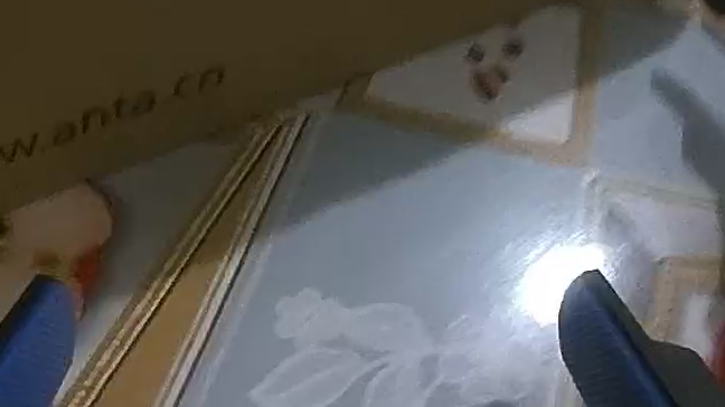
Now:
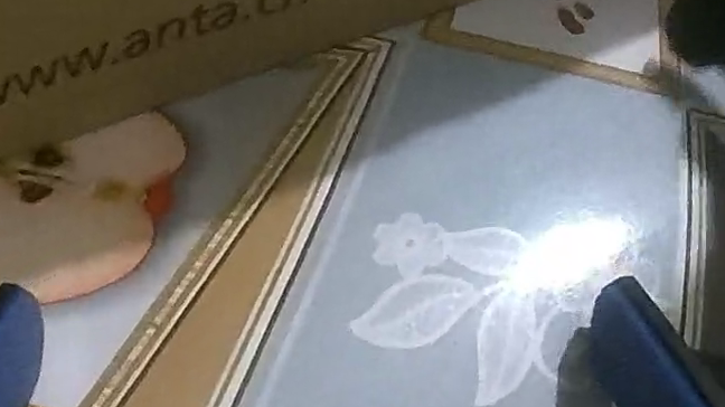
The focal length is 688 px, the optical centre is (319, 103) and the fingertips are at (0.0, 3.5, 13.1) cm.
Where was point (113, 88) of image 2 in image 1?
[46, 168]
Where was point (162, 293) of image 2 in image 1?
[92, 359]
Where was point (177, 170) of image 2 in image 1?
[104, 244]
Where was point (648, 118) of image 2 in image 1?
[552, 188]
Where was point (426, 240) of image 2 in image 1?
[323, 316]
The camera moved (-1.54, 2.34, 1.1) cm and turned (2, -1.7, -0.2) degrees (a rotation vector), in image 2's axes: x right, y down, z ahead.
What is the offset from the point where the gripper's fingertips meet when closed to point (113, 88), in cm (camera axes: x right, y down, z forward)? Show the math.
Match in image 1: (46, 168)
Lens distortion: noticeable, but triangulation still works here
With the camera's turn undone = (46, 168) rotated by (-2, 1.7, 0.2) degrees = (68, 191)
Parallax in y = 191 - 88 = 103 px
Pixels from centre = 191 - 103 = 88 px
Depth = (focal length * move down - pixels from centre * move ahead) / parallax = (688 * 2.34 - 88 * 1.1) / 103 = (1609.92 - 96.8) / 103 = 1513.12 / 103 = 14.7 cm
Right of the camera = (x - centre x) * depth / focal length = (113 - 319) * 14.7 / 688 = -4.4 cm
Down from the camera = (y - centre y) * depth / focal length = (88 - 103) * 14.7 / 688 = -0.3 cm
From the fingertips = (right, down, depth) - fingertips = (-4.4, -0.3, 14.7) - (0.0, 3.5, 13.1) = (-4.4, -3.8, 1.6) cm
Between the fingers? no
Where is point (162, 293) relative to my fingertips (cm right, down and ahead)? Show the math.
Match in image 1: (92, 359)
Lens distortion: too large to triangulate
Depth ≈ 12.1 cm
Right of the camera ≈ -2.9 cm
Down from the camera ≈ 3.5 cm
From the fingertips = (right, down, depth) - fingertips = (-2.9, 3.5, 12.1) - (0.0, 3.5, 13.1) = (-2.9, 0.0, -1.0) cm
Between the fingers? maybe
